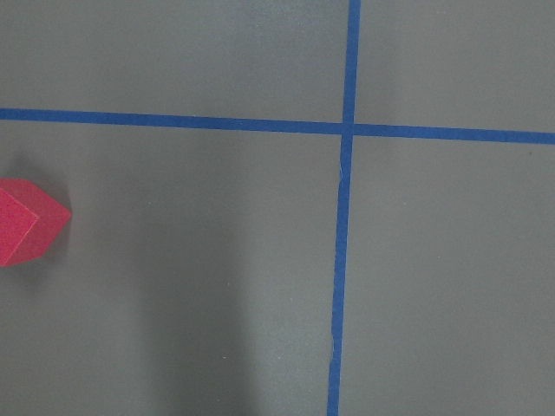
Q: If you stretched a string from the surface at (444, 86) straight to the surface at (423, 62), how long would it be? A rough figure will do. Use a full sentence.
A: The segment joining the surface at (444, 86) and the surface at (423, 62) has a length of 3 cm.
Q: If you stretched a string from the surface at (106, 319) straight to the surface at (382, 192), how long would it be? A rough figure will do. Use a full sentence.
A: The segment joining the surface at (106, 319) and the surface at (382, 192) has a length of 27 cm.
Q: If you stretched a string from the surface at (397, 265) straight to the surface at (419, 353), how long would it be? A rough figure will do. Use a full sentence.
A: The segment joining the surface at (397, 265) and the surface at (419, 353) has a length of 8 cm.
Q: Distance of the surface at (397, 265) from the lens? A rough figure will do. Use a full sentence.
A: The distance between the lens and the surface at (397, 265) is 36 cm.
Q: If I'm looking through this camera, how far away is the surface at (382, 192)? A rough figure will do. Use a full sentence.
A: The distance between the lens and the surface at (382, 192) is 35 cm.
Q: How far into the scene is the surface at (419, 353), counting from the camera? A rough figure will do. Use a full sentence.
A: The camera is separated from the surface at (419, 353) by 36 cm.
Q: In this picture, how far from the camera is the surface at (444, 86)? A rough figure will do. Use a full sentence.
A: Relative to the camera, the surface at (444, 86) sits at a depth of 35 cm.
Q: depth of the surface at (106, 319)
A rough figure will do. Use a full sentence.
A: In this image, the depth of the surface at (106, 319) is roughly 36 cm.
